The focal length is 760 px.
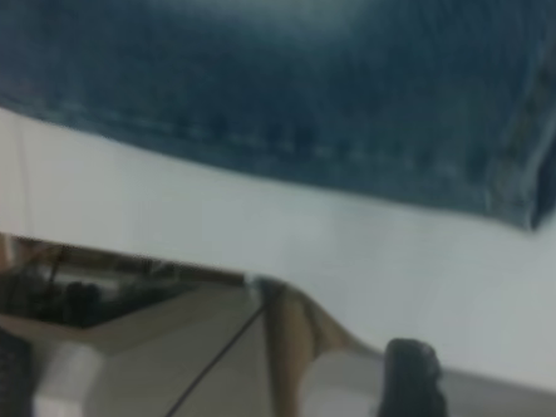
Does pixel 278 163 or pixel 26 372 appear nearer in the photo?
pixel 278 163

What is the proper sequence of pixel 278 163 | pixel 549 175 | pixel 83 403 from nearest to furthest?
pixel 549 175
pixel 278 163
pixel 83 403

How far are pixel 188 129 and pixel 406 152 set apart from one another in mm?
112

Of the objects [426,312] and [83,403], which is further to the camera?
[83,403]

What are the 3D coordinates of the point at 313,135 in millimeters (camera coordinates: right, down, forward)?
(14, -30, 308)

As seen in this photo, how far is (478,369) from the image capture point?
0.11 meters

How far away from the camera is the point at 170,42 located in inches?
13.74

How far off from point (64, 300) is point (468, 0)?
4.468 ft

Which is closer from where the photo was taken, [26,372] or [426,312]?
[426,312]

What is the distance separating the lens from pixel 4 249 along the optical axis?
174.8cm

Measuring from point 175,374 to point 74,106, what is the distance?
34.87 inches

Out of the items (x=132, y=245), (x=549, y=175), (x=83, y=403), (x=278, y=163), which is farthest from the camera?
(x=83, y=403)

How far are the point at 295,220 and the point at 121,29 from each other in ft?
0.42

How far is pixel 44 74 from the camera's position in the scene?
40.5cm

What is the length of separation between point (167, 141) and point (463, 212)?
150 millimetres

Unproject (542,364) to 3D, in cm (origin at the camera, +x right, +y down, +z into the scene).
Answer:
(9.3, 5.5, 26.6)

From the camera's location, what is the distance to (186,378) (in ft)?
4.06

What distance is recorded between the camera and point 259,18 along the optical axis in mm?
317

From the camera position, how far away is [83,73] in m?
0.39

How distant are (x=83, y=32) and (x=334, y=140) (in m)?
0.15

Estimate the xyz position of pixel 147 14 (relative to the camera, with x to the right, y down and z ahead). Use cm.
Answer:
(-6.0, -9.0, 35.5)

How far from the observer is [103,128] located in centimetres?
38.5

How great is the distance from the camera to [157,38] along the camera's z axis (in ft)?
1.16
